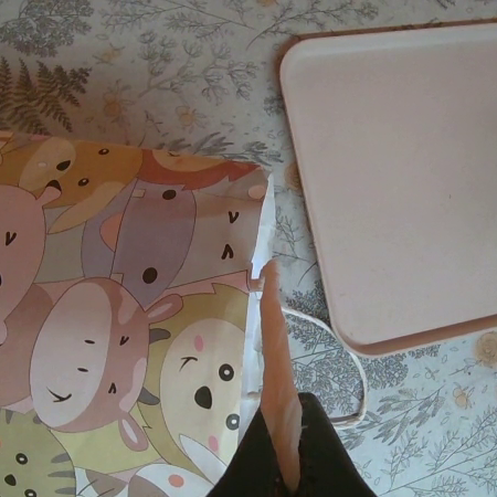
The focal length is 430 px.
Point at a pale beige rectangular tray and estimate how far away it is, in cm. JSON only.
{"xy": [414, 124], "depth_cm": 38.0}
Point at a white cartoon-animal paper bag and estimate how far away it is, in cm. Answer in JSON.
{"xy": [23, 419], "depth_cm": 12.5}
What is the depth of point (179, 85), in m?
0.35
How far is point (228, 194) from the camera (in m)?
0.14
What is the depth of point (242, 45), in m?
0.36
